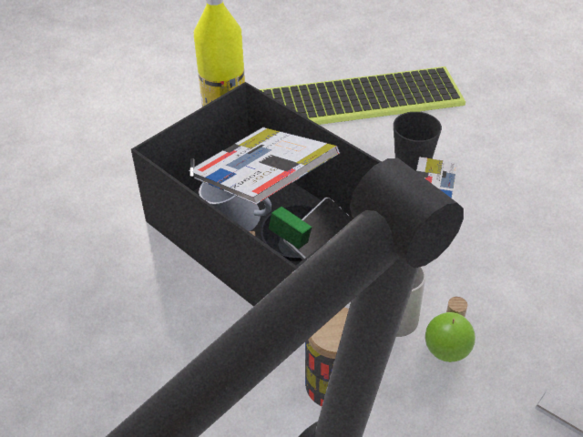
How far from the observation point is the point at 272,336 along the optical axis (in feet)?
2.08

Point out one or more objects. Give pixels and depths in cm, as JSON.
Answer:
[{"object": "block", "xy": [290, 228], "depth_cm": 122.2}, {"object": "keyboard", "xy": [371, 96], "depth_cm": 165.4}]

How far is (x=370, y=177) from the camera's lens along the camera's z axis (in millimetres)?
662

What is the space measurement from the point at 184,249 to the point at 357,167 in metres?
0.33

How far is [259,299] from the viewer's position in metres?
1.26

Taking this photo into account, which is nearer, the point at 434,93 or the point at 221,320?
the point at 221,320

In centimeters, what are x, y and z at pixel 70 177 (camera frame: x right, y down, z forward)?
(-42.1, -7.7, 151.3)

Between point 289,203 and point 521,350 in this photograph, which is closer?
point 521,350

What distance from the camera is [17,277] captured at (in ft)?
4.39

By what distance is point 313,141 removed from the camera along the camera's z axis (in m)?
1.26

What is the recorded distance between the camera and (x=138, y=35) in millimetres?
1860

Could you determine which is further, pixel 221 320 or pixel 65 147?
pixel 65 147

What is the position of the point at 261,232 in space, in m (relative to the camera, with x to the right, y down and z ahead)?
(-0.050, 0.024, 1.346)

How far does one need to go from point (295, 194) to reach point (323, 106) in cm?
26.0

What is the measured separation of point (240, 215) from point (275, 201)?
16.5 centimetres

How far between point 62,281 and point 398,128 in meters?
0.66

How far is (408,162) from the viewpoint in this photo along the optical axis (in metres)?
1.45

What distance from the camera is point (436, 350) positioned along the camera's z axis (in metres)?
1.17
